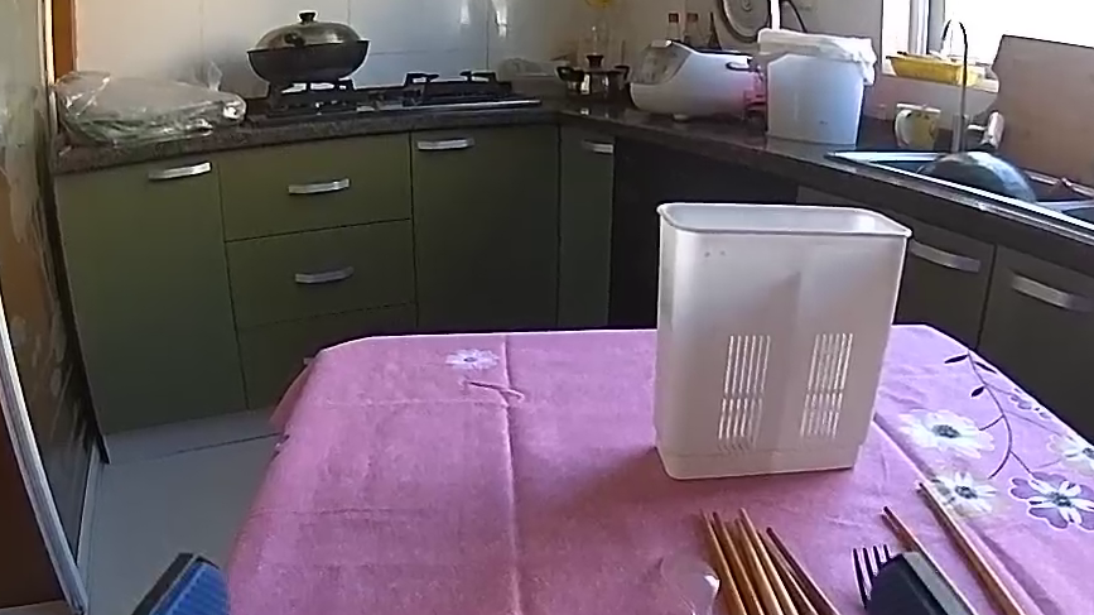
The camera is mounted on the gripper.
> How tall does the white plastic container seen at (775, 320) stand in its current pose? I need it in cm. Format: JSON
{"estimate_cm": 15.6}
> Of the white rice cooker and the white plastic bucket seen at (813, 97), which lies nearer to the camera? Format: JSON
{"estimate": "white plastic bucket"}
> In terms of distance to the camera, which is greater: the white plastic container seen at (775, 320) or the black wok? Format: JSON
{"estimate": "black wok"}
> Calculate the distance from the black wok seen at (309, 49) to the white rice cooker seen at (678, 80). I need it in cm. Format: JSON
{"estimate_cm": 89.8}
